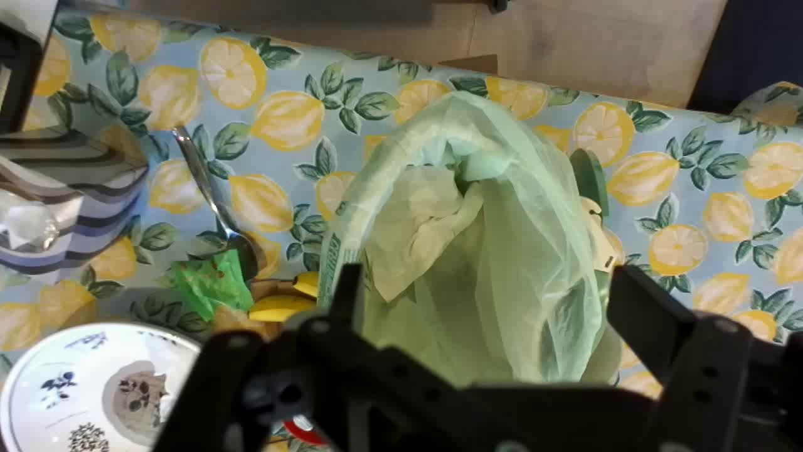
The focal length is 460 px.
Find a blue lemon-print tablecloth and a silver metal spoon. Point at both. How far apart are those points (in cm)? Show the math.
Blue lemon-print tablecloth: at (699, 260), depth ≈ 62.5 cm
Silver metal spoon: at (204, 177), depth ≈ 56.8 cm
Difference across the image ≈ 65.6 cm
Depth difference = 62.5 − 56.8 = 5.7 cm
Straight-line distance = √(difference across the image² + depth difference²) = √(65.6² + 5.7²) = 65.8 cm
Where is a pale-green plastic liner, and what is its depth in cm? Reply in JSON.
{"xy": [539, 276], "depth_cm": 39.0}
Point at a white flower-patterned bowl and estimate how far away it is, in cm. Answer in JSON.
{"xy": [41, 355], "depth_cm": 57.9}
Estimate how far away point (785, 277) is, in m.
0.638
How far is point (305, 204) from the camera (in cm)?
58.6
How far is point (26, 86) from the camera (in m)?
0.519
